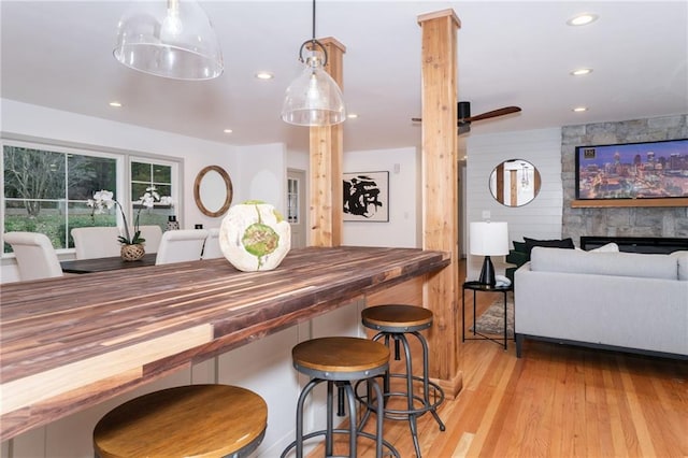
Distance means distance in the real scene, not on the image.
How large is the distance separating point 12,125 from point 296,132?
11.4ft

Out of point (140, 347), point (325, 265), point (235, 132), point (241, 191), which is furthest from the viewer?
point (241, 191)

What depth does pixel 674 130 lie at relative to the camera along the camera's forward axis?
5.31m

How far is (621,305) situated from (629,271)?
0.82 feet

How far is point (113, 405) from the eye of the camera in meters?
1.13

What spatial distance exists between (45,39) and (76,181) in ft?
8.91

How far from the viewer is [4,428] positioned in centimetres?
51

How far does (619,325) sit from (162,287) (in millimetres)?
3094

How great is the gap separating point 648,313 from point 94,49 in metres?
4.43

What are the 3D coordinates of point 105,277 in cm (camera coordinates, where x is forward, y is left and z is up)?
(138, 79, -16)

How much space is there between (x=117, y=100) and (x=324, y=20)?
297cm

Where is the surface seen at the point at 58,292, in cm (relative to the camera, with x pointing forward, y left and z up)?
(111, 76, -17)

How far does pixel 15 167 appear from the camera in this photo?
466 centimetres

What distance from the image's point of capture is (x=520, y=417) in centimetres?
237

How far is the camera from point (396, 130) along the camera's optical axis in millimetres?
6160

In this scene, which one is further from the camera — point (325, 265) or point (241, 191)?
point (241, 191)

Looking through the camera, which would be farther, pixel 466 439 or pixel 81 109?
pixel 81 109

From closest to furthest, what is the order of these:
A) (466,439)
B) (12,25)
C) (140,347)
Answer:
1. (140,347)
2. (466,439)
3. (12,25)

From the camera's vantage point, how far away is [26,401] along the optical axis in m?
0.53

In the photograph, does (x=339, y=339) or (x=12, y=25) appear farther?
(x=12, y=25)

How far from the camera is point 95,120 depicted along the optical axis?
17.4 feet

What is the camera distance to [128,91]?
13.8 feet

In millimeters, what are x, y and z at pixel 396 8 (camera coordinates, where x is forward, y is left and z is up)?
(2506, -313, 1325)
